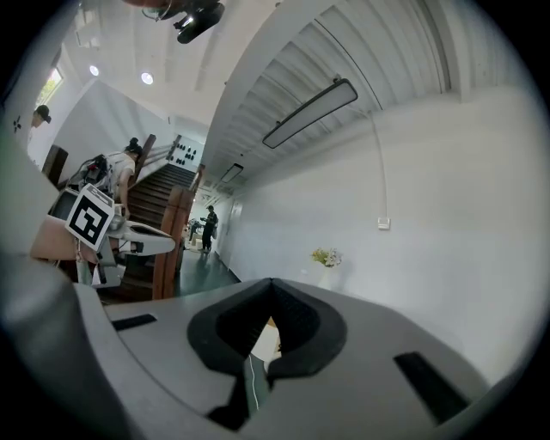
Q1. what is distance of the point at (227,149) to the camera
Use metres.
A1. around 2.338 metres

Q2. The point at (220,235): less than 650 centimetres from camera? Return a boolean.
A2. true

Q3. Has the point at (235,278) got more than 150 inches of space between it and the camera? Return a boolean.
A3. false

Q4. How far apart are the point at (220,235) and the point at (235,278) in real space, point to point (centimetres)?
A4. around 221.1 centimetres

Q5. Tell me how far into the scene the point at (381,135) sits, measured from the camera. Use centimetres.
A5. around 93.5 centimetres

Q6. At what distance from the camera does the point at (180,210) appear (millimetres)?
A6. around 861 millimetres

